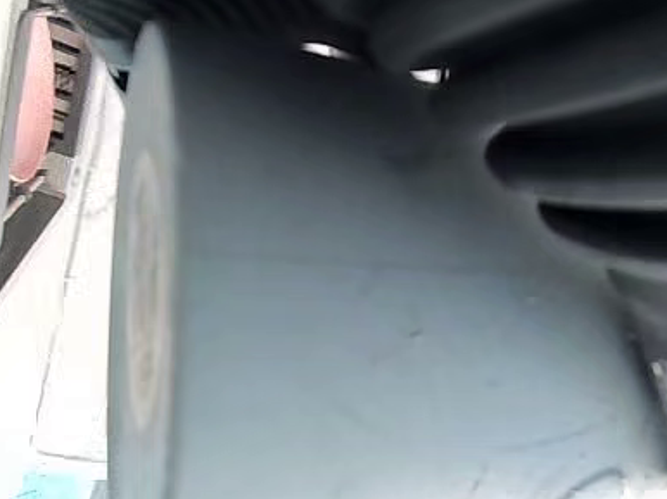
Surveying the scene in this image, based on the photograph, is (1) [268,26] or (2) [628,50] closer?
(2) [628,50]

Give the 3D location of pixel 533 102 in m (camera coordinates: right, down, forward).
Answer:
(0.022, -0.016, 0.054)

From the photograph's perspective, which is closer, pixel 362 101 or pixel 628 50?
pixel 628 50

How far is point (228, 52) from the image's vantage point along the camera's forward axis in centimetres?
6.8

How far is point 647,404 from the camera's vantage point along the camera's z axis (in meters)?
0.073

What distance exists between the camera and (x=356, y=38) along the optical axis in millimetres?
72

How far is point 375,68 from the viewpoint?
74mm

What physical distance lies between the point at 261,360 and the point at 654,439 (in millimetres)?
61

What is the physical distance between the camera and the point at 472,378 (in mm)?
64

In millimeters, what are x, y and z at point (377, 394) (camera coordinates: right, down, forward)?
(5, 17, 60)

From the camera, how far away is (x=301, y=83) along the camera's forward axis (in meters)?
0.068

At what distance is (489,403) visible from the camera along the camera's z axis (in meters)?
0.064

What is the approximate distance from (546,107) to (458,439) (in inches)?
1.61

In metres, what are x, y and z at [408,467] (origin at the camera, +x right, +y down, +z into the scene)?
(0.009, 0.026, 0.061)

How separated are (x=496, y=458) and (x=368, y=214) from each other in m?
0.036

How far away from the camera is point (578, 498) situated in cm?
7.0

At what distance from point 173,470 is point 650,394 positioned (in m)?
0.066

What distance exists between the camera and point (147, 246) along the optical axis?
0.227 feet

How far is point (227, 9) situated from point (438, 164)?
34 mm
